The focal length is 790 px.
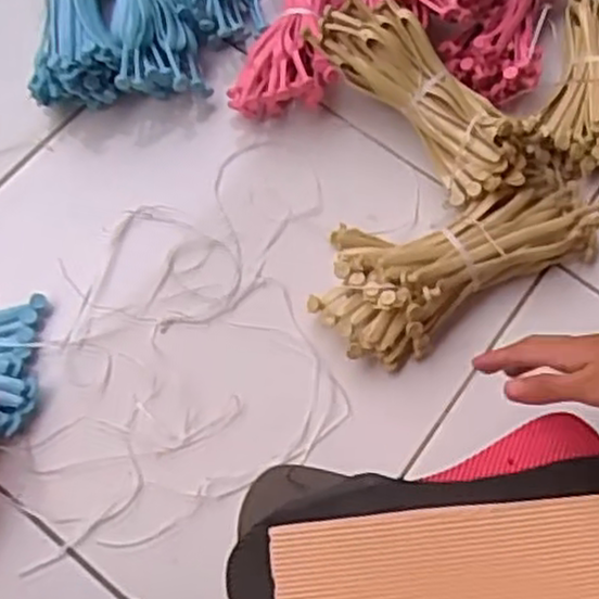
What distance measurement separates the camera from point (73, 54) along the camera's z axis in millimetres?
627

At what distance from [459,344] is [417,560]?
8.09 inches

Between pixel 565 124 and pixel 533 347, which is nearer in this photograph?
pixel 533 347

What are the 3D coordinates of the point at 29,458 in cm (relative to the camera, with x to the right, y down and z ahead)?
(-19.0, 11.1, 58.2)

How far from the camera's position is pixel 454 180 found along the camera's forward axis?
62.7cm

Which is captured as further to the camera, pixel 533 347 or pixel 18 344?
pixel 18 344

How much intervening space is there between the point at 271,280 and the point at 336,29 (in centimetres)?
21.3

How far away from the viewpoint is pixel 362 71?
2.106 ft

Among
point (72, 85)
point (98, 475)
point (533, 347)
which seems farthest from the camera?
point (72, 85)

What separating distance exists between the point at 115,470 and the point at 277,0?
45.0 cm

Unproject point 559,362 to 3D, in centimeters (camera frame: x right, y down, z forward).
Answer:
(15.6, 3.8, 47.4)

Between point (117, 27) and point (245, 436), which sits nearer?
point (245, 436)

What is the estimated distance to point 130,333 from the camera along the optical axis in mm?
614

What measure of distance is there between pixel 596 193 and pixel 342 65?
0.245 meters

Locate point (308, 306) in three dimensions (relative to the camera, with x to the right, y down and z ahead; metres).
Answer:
(0.007, 0.005, 0.608)

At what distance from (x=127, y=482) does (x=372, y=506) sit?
0.194 m

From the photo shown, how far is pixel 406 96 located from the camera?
0.635 metres

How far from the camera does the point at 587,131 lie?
635 mm

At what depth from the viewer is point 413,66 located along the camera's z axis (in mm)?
630

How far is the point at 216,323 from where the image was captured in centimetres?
61.9

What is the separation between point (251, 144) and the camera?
0.687 m

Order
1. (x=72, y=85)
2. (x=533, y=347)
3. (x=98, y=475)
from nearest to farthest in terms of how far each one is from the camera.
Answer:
1. (x=533, y=347)
2. (x=98, y=475)
3. (x=72, y=85)

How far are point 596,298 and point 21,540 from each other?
18.28 inches
